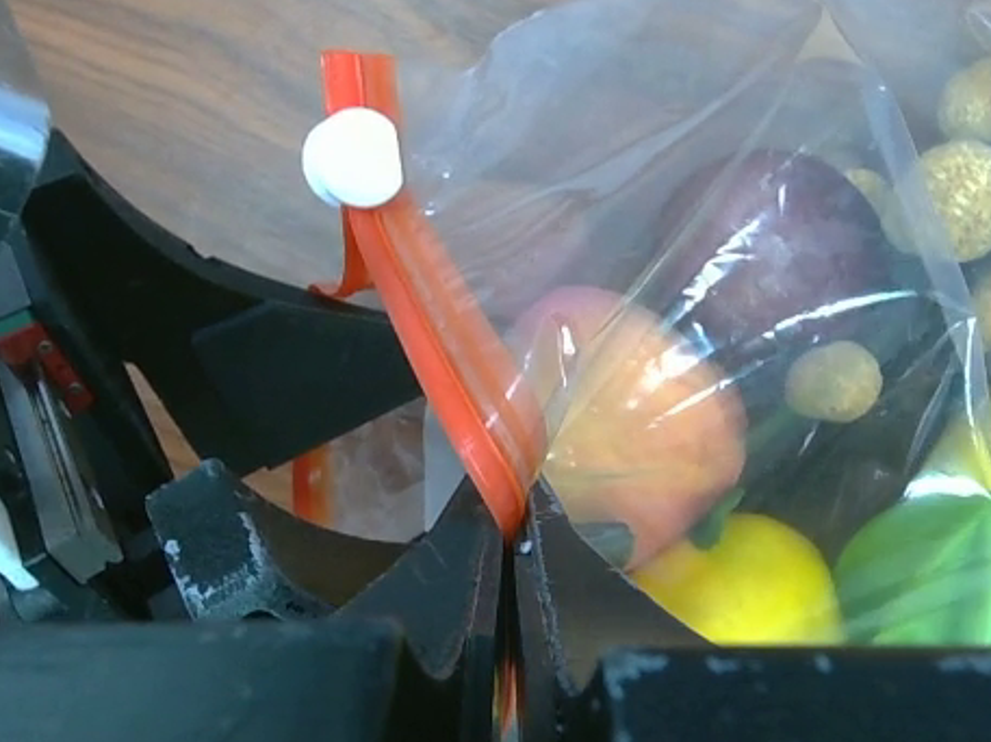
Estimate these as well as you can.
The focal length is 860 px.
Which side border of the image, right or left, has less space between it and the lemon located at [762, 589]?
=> right
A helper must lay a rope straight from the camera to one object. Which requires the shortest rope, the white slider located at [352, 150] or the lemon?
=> the white slider
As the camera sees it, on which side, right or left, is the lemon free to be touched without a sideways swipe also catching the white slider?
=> right
